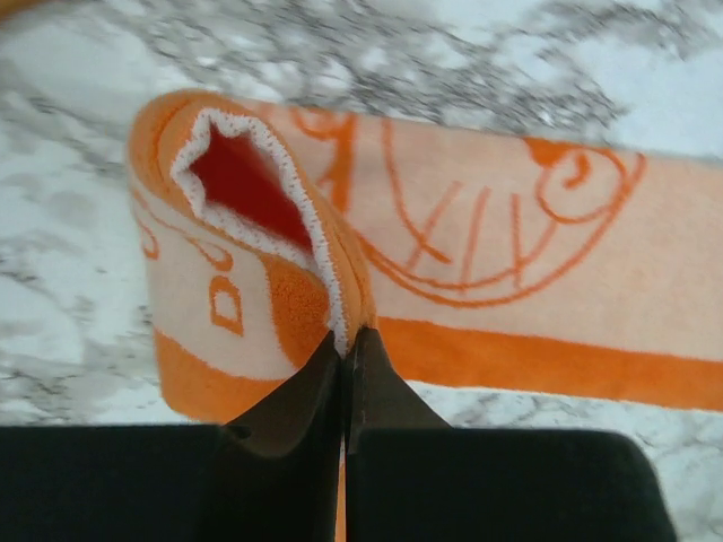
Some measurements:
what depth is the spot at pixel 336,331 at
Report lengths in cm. 13.4 cm, roughly.
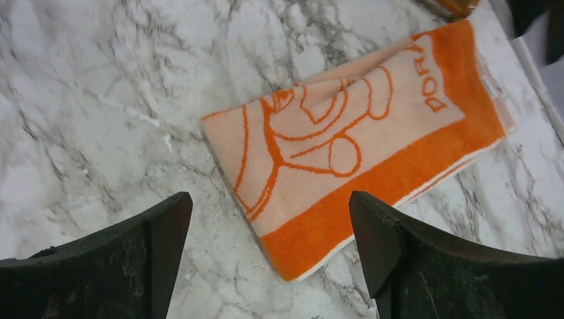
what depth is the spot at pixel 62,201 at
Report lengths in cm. 25.1 cm, roughly.
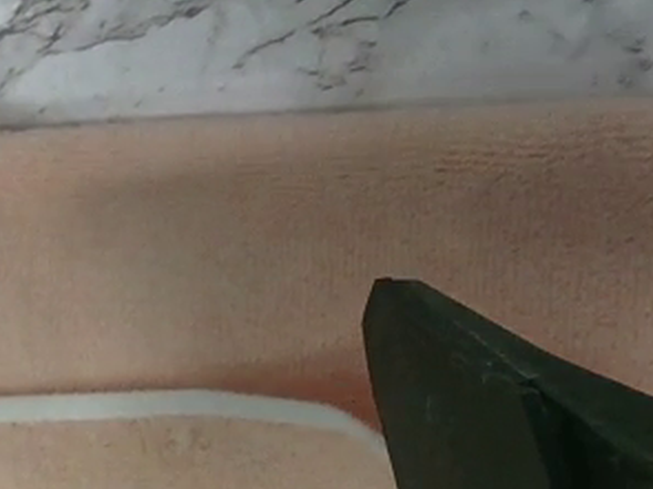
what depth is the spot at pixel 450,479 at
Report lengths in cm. 12.3 cm, roughly.
